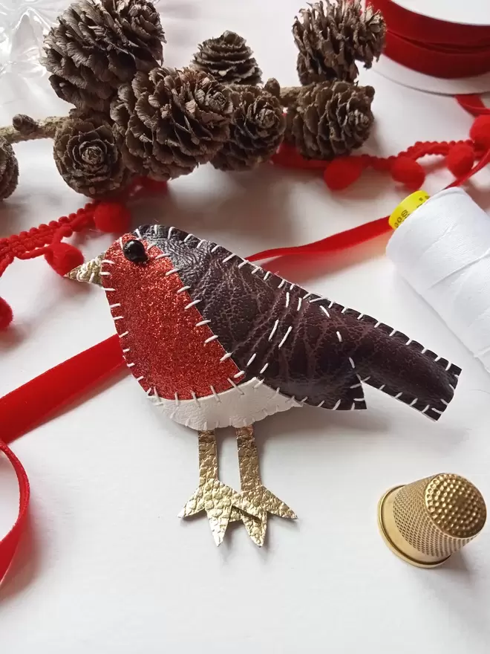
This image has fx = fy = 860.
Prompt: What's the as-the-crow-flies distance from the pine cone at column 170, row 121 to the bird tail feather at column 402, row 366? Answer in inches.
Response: 3.3 in.

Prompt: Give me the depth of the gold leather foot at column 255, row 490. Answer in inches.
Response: 8.1 in.

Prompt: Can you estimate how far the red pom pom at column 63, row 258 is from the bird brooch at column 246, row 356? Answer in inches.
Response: 2.5 in.

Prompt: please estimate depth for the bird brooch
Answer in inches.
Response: 7.9 in.

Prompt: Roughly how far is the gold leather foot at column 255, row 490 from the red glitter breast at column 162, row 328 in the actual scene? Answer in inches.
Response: 1.8 in.

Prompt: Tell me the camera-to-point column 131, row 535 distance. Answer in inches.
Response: 7.9 in.

